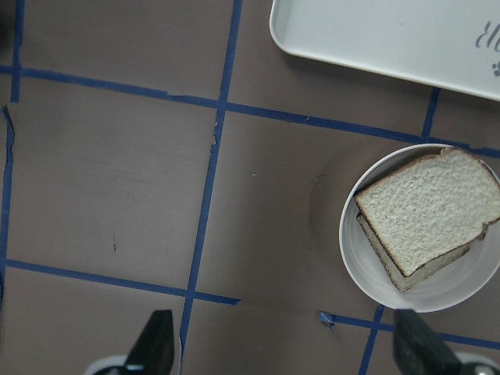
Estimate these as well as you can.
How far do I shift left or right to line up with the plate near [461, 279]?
Close to 0.245 m right.

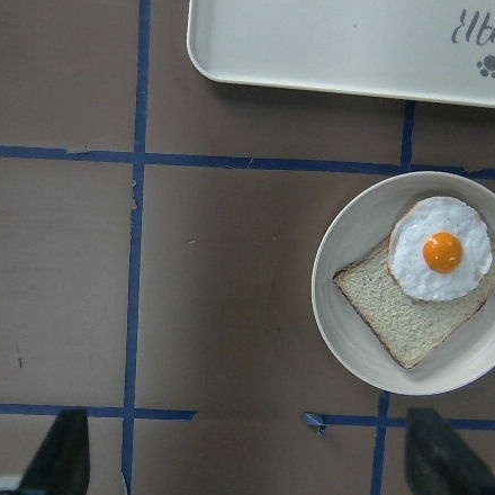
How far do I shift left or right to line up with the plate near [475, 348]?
Close to 0.238 m right.

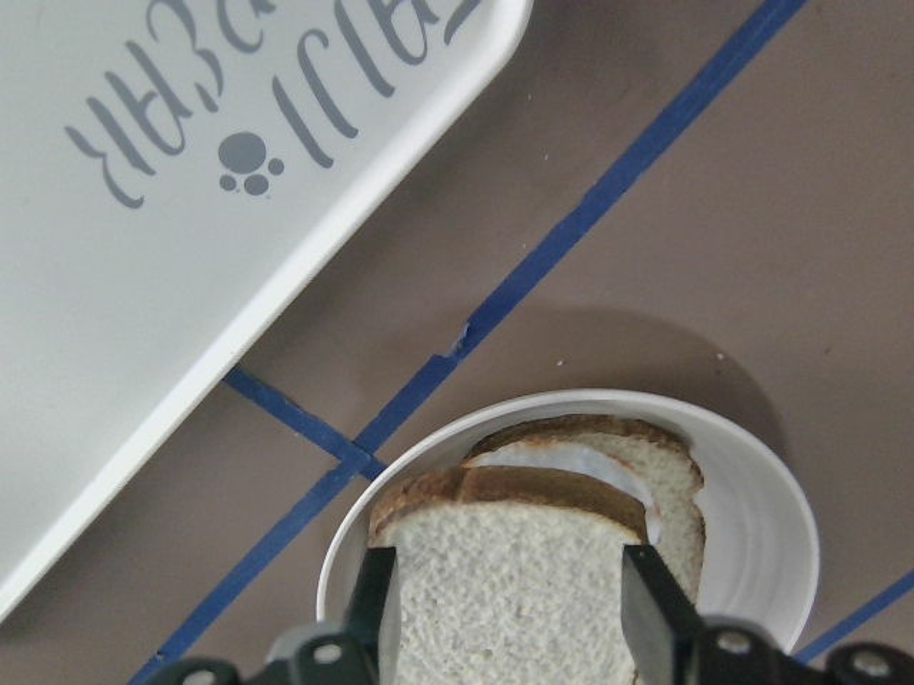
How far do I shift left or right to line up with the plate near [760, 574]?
Close to 0.114 m right.

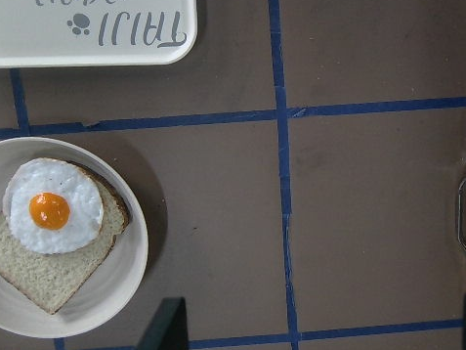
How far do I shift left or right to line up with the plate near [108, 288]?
Close to 0.193 m left.

